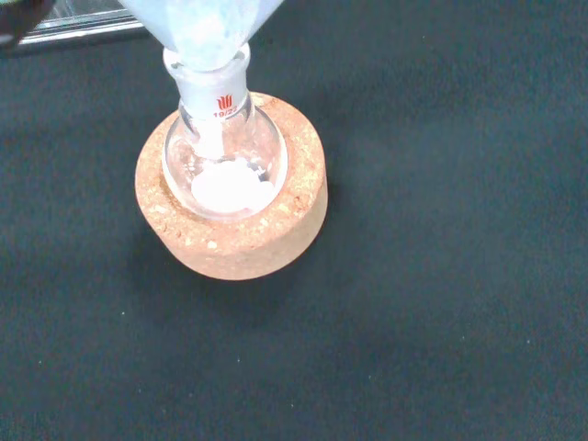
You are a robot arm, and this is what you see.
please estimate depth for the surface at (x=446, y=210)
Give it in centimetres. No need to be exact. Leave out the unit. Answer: 24
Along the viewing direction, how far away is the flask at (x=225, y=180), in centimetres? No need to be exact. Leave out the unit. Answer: 21
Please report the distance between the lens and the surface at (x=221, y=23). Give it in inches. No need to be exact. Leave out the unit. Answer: 6
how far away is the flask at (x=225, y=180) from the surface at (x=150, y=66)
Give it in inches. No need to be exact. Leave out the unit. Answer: 5
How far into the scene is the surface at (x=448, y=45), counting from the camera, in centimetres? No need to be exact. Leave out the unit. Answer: 29
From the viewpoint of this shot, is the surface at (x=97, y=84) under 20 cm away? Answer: No.
